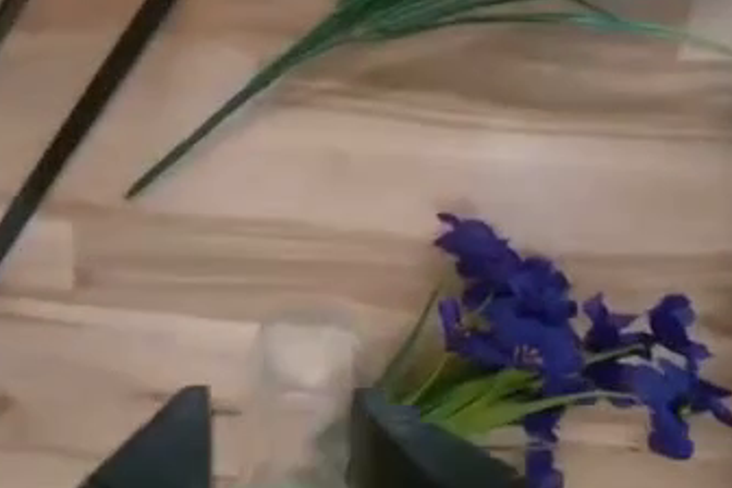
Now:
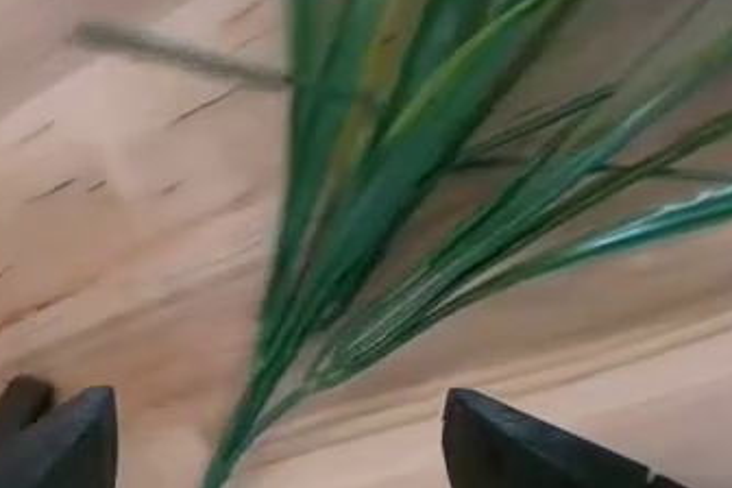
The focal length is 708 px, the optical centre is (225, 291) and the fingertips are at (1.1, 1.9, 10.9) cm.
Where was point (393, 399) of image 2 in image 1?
[380, 91]
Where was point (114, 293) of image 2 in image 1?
out of view
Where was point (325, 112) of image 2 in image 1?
out of view
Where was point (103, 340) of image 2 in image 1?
out of view
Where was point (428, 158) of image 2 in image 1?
out of view
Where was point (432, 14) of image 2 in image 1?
out of view
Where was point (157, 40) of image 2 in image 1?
out of view
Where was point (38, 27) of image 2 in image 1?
out of view
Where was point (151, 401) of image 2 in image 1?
[239, 26]
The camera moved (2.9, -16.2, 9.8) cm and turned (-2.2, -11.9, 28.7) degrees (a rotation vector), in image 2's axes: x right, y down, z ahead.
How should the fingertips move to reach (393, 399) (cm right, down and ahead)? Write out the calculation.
Match in image 1: (380, 91)
Lens distortion: small
Corrected for the turn = (380, 91) rotated by (2.2, 11.9, -28.7) degrees = (406, -40)
Parallax in y = -40 - 399 = -439 px
Pixels from centre = -40 - 291 = -331 px
Depth = (focal length * move down - pixels from centre * move ahead) / parallax = (708 * (-16.2) - (-331) * 9.8) / (-439) = (-11469.6 - (-3243.8)) / (-439) = -8225.8 / (-439) = 18.7 cm
Right of the camera = (x - centre x) * depth / focal length = (393 - 225) * 18.7 / 708 = 4.4 cm
Down from the camera = (y - centre y) * depth / focal length = (399 - 291) * 18.7 / 708 = 2.9 cm
From the fingertips = (right, down, depth) - fingertips = (4.4, 2.9, 18.7) - (1.1, 1.9, 10.9) = (3.3, 1.0, 7.8) cm
Between the fingers? no
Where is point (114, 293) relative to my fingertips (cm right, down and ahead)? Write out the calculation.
Match in image 1: out of view, so can't triangulate
Estimated depth ≈ 18.4 cm
Right of the camera = (x - centre x) * depth / focal length = (114 - 225) * 18.4 / 708 = -2.9 cm
Down from the camera = (y - centre y) * depth / focal length = (293 - 291) * 18.4 / 708 = 0.1 cm
From the fingertips = (right, down, depth) - fingertips = (-2.9, 0.1, 18.4) - (1.1, 1.9, 10.9) = (-4.0, -1.8, 7.5) cm
Between the fingers? no
